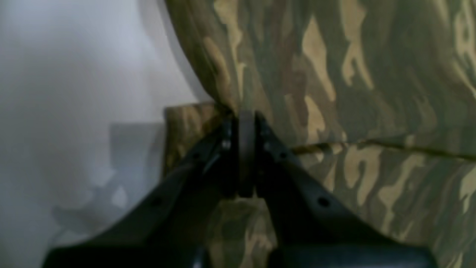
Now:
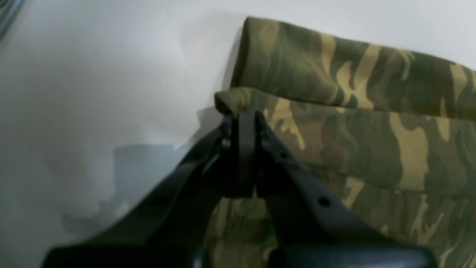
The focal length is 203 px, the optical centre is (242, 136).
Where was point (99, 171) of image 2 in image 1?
[21, 168]
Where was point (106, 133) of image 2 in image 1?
[21, 125]
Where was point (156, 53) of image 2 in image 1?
[62, 25]
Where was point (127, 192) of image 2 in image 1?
[56, 190]
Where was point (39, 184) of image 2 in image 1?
out of view
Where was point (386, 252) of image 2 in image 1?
on the gripper
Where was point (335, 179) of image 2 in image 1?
hidden
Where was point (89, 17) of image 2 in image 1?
out of view
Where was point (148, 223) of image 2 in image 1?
on the gripper
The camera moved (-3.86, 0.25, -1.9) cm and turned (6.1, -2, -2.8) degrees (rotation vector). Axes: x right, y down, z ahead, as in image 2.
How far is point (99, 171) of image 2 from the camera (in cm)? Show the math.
Match in image 1: (21, 168)
Lens distortion: too large to triangulate
Estimated depth: about 16.3 cm
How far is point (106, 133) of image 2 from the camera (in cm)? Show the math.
Match in image 1: (21, 125)
Lens distortion: too large to triangulate
Estimated depth: about 16.1 cm
